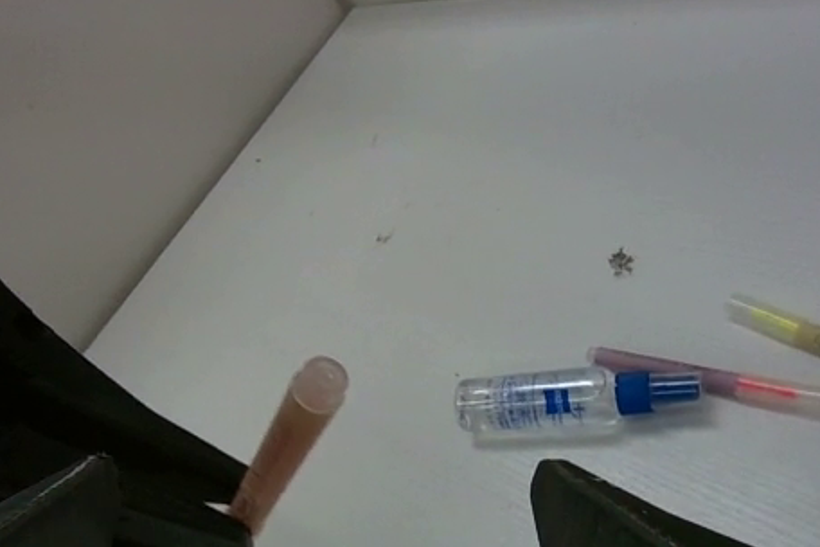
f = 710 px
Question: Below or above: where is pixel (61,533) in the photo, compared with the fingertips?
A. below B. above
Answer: A

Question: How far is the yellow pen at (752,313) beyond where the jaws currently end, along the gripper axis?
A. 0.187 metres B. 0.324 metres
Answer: A

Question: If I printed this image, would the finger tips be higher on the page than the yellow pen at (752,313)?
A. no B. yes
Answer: A

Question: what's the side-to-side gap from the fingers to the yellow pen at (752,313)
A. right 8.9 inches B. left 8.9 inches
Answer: A

